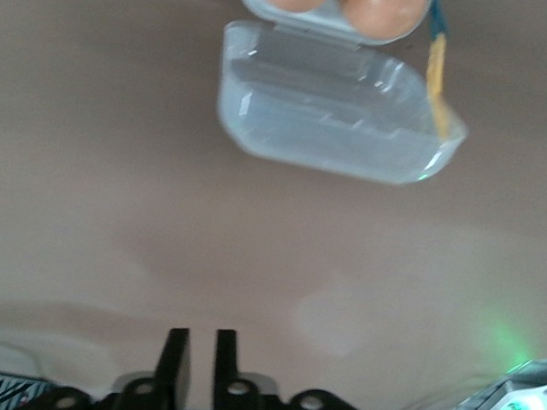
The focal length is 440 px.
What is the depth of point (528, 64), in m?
0.281
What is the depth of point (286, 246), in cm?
41.1
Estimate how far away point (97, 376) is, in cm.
61.6
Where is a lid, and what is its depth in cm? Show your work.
Pixel: (318, 101)
Opposite edges: (221, 81), (465, 132)
Span in pixels = √((465 - 221)² + (132 - 81)²) = 249 px
Real span ≈ 10.0 cm
Distance from the camera = focal length · real span / span in pixels = 440 · 10.0 / 249 = 17.7 cm
